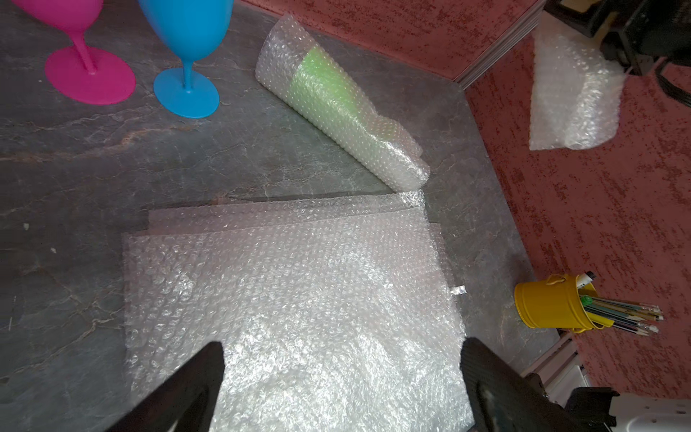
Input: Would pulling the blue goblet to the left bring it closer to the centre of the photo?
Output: no
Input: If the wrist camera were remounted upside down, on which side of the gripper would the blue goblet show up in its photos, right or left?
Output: right
